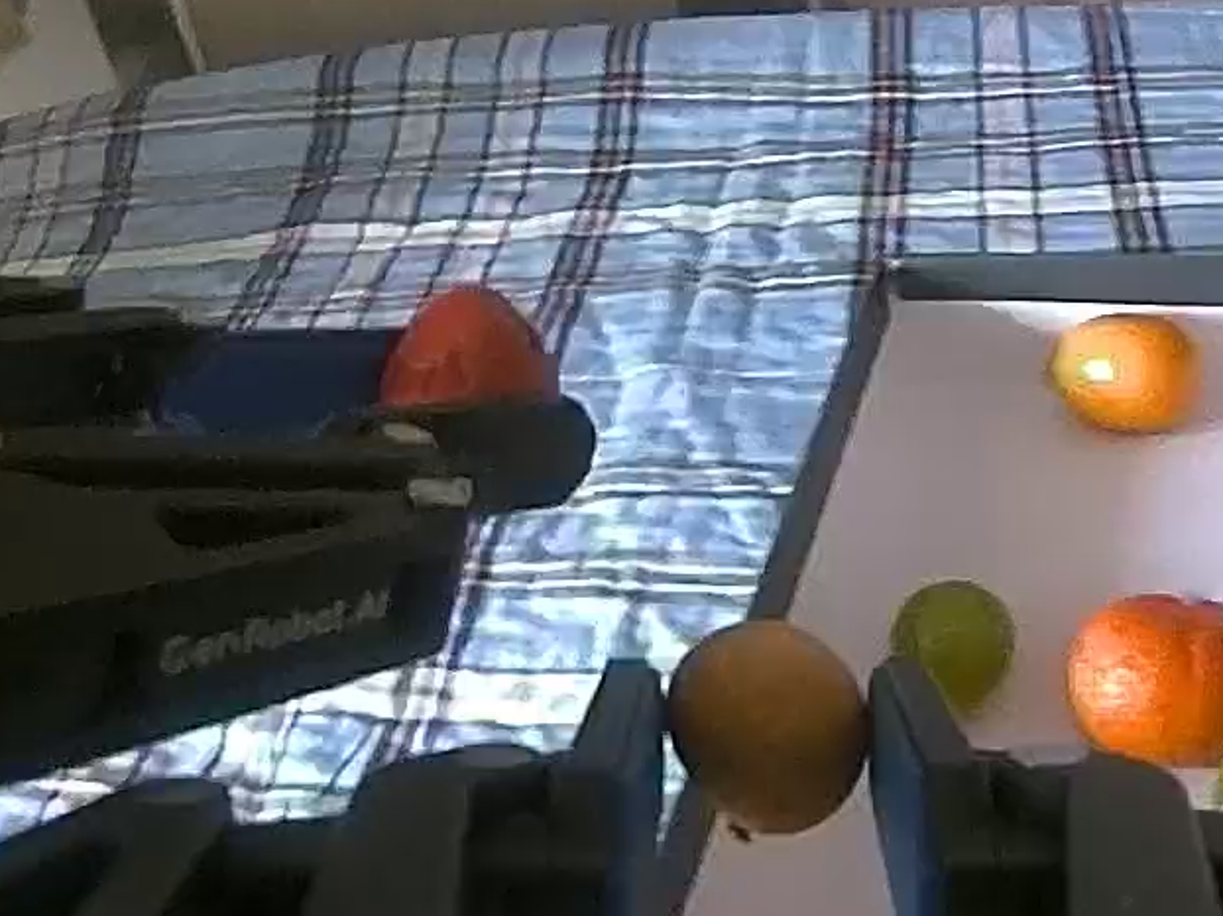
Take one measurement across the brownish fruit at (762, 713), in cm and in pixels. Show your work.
Real size ~ 2.0 cm
Edges: (705, 639), (836, 808)
Size in the image = sqrt((836 - 705)**2 + (808 - 639)**2) = 214 px
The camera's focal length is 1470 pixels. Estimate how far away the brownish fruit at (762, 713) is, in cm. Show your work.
Distance from the camera = focal length * real size / size in the image = 1470 * 2.0 / 214 = 13.7 cm
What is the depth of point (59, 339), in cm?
20.5
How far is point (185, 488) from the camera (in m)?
0.152
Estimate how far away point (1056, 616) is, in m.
0.332
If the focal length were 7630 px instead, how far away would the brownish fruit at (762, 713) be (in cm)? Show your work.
Distance from the camera = focal length * real size / size in the image = 7630 * 2.0 / 214 = 71.3 cm
